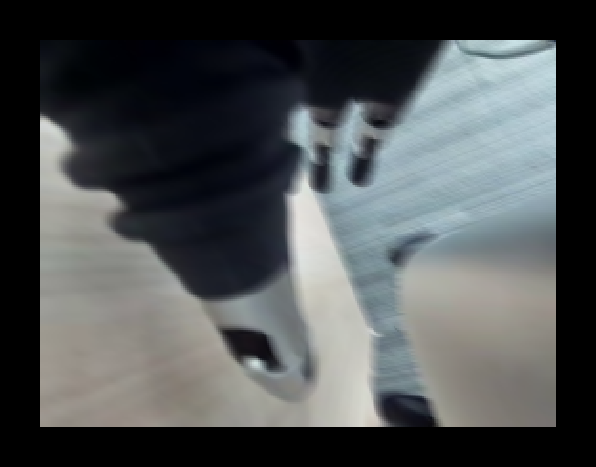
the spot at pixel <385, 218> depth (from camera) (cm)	57.4
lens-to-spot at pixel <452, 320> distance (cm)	9.1
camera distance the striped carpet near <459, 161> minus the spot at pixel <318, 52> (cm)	47.3
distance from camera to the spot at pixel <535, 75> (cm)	48.6
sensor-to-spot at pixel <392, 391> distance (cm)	55.4
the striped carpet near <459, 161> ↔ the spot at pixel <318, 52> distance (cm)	61.1
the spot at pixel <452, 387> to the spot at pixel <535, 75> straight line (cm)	72.3
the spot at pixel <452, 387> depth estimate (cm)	9.1
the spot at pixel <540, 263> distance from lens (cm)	7.5
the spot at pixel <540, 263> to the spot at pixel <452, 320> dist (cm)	3.3
